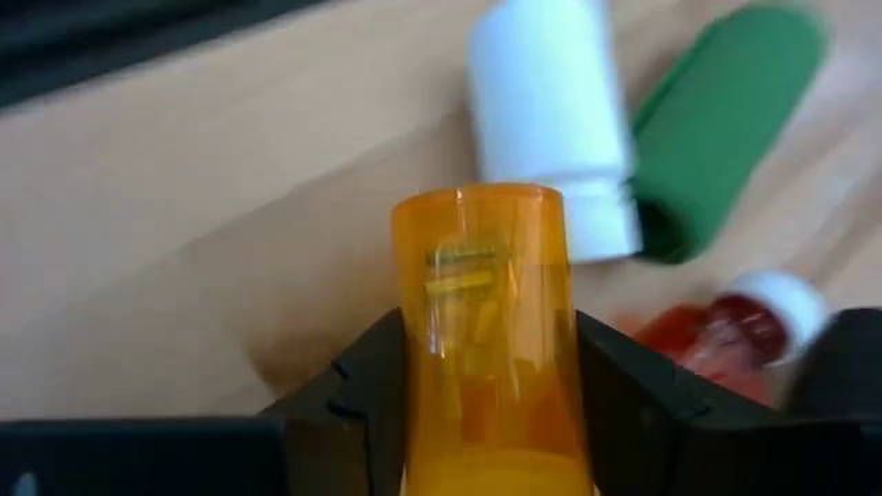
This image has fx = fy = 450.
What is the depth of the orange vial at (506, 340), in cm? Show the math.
Real span ≈ 3.2 cm
Edges: (406, 345), (575, 338)
Span in pixels = sqrt((575 - 406)^2 + (345 - 338)^2) = 169 px
Distance = focal length * real span / span in pixels = 450 * 3.2 / 169 = 8.5 cm
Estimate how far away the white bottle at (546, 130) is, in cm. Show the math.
Real span ≈ 4.4 cm
Edges: (476, 139), (626, 121)
Span in pixels = sqrt((626 - 476)^2 + (139 - 121)^2) = 151 px
Distance = focal length * real span / span in pixels = 450 * 4.4 / 151 = 13.1 cm
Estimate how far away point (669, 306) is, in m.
0.170
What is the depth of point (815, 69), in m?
0.169
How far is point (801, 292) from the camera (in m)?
0.152
